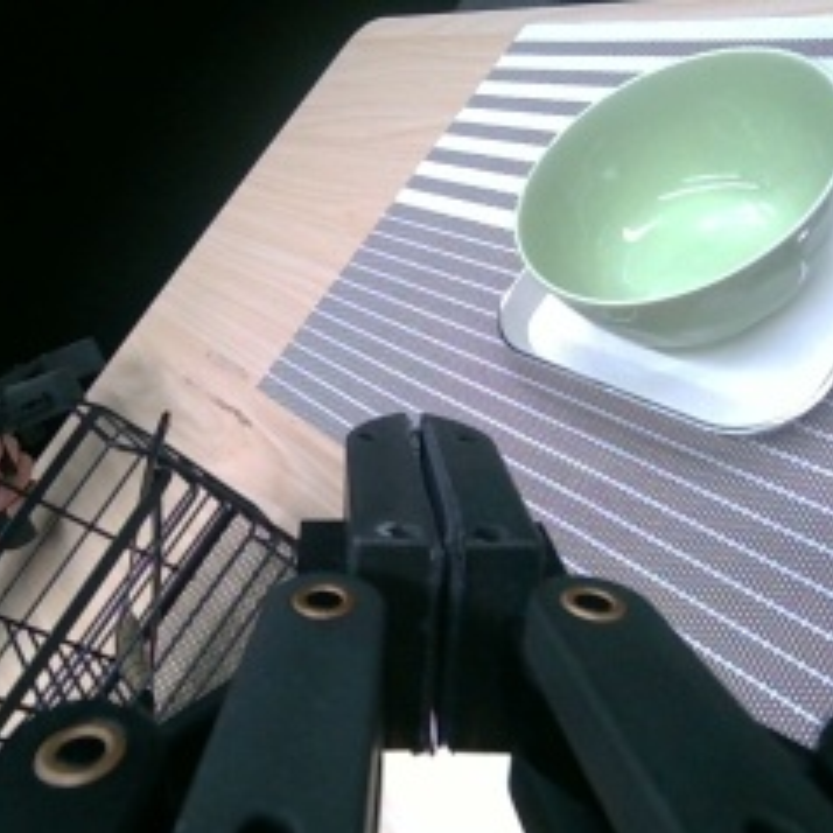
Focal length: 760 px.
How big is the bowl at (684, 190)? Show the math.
Real size ≈ 12.1 cm
Opposite edges: (620, 331), (751, 48)
Size in pixels = √((751 − 620)² + (331 − 48)²) = 312 px
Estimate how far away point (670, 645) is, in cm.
6.4
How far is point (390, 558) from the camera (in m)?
0.079
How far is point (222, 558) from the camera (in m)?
0.430
